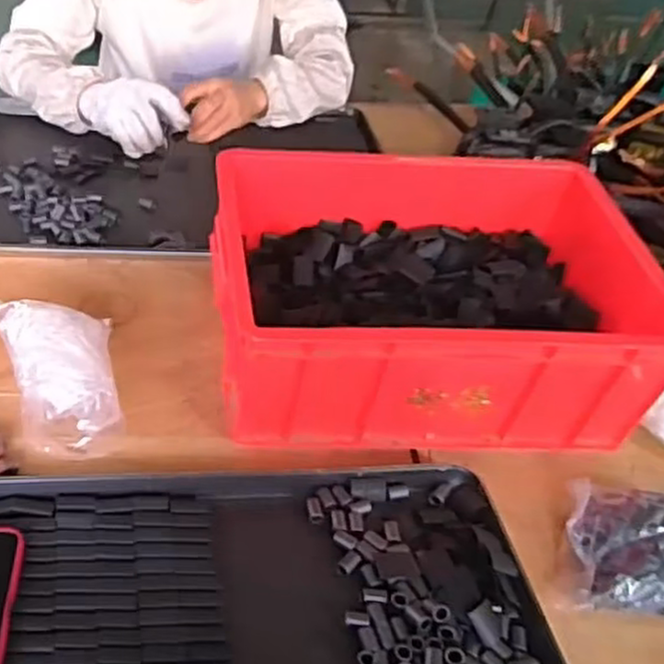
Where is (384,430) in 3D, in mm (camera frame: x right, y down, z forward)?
(45, 98, 716)

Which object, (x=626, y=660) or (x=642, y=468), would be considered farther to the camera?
(x=642, y=468)

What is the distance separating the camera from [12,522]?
21.55 inches

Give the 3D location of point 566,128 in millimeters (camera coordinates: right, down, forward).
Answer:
(279, -244, 1081)

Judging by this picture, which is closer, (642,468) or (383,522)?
(383,522)

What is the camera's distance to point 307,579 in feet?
1.91

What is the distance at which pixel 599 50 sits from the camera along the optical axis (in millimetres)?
2505

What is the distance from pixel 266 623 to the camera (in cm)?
54.2

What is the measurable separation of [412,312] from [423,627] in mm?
332

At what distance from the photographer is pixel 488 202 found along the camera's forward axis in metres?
0.91

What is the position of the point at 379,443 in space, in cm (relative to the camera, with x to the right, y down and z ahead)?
(4.0, 11.2, 72.4)

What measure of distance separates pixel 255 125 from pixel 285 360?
0.59m

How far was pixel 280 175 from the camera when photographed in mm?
844

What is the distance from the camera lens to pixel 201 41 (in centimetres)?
123.8

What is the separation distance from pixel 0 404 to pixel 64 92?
51.8 cm

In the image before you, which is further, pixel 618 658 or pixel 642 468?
pixel 642 468

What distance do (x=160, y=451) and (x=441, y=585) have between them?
274 millimetres

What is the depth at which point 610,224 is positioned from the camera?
0.84 metres

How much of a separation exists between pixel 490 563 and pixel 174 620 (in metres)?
0.26

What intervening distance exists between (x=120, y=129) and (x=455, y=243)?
0.43 metres

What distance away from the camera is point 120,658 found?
1.605 feet
